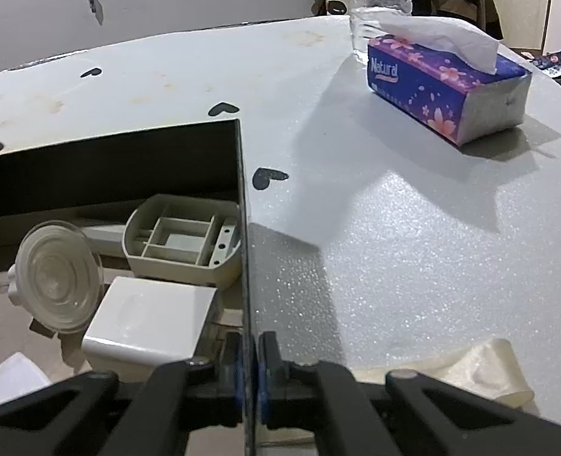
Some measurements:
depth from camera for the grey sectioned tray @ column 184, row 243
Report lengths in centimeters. 22.9 centimetres.
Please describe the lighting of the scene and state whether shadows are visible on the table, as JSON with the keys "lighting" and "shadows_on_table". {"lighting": "bright", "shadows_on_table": true}
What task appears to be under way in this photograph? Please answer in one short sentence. A gripper appears to be positioned at the edge of a box of parts, possibly to handle the box or its contents.
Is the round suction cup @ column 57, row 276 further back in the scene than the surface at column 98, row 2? Nope.
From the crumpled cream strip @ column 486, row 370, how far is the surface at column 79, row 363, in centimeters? 18.5 centimetres.
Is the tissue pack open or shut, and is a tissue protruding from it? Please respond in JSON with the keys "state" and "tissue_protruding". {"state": "open", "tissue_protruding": true}
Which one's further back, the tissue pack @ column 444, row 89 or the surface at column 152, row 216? The tissue pack @ column 444, row 89.
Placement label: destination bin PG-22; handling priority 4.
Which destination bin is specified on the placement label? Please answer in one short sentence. The specified destination bin is PG-22.
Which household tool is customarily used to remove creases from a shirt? A clothes iron
